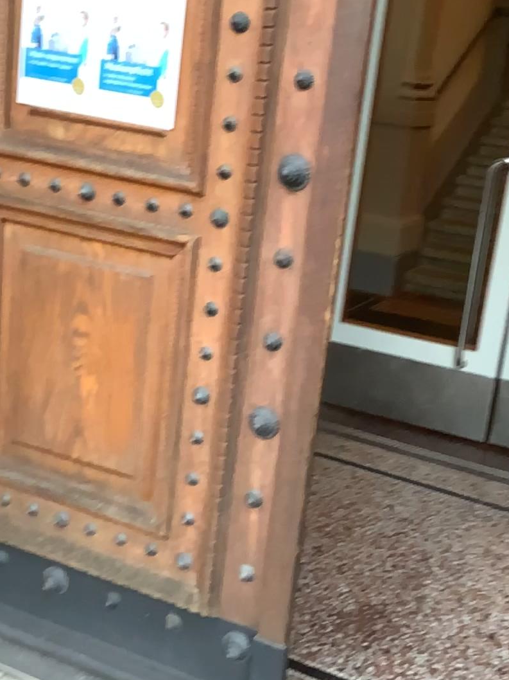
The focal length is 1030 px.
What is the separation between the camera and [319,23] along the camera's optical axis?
2045 mm

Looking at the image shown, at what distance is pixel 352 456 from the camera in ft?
14.0

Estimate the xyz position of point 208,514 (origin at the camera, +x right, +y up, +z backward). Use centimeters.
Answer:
(-11, -41, -241)

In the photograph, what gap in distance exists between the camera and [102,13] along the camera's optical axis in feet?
7.57

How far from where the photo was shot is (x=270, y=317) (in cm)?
226

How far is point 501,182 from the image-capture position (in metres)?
4.28

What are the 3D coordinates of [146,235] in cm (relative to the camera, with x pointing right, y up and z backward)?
(-25, 24, -237)

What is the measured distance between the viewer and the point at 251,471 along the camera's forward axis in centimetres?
234

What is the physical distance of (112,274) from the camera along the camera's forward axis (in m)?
2.44

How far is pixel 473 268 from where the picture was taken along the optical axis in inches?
175

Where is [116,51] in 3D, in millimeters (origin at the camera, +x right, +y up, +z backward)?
(-312, 652, -2312)

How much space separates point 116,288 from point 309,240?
53 cm

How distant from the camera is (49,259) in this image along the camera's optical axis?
98.9 inches
